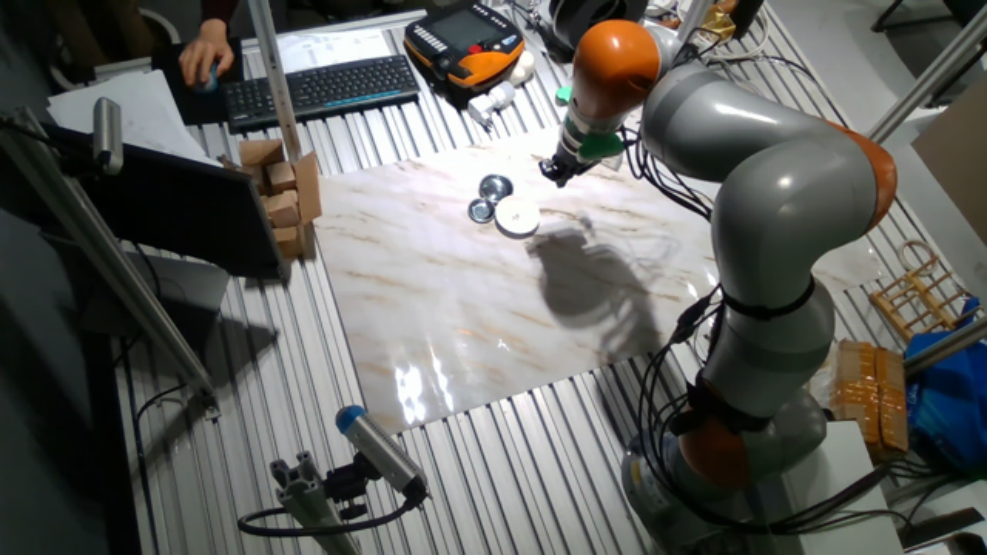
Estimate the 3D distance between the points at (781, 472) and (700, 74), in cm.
55.1
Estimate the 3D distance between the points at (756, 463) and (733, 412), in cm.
8.8
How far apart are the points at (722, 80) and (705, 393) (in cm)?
41.7
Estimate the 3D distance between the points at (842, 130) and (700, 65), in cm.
21.0
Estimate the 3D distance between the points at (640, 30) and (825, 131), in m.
0.345
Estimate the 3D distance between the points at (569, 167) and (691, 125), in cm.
45.3
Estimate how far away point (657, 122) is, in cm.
92.6
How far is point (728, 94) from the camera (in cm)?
88.2
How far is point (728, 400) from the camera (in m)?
0.928
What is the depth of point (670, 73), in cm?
93.5
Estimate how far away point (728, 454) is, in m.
0.946
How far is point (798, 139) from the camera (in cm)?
80.1
